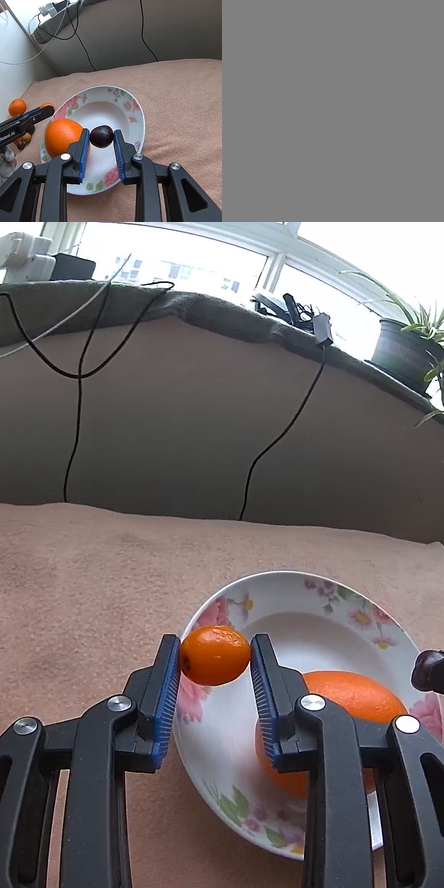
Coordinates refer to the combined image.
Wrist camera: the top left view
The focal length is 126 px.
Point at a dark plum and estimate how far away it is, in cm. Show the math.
Pixel: (101, 136)
Endpoints: (101, 125), (101, 148)
Apparent size = 148 - 125 = 23 px
Physical size ≈ 2.2 cm
Depth = focal length · physical size / apparent size = 126 · 2.2 / 23 = 12.1 cm
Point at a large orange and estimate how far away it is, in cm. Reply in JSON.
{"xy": [62, 133], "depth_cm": 14.7}
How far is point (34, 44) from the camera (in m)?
0.512
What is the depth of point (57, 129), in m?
0.154
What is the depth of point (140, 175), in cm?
6.2
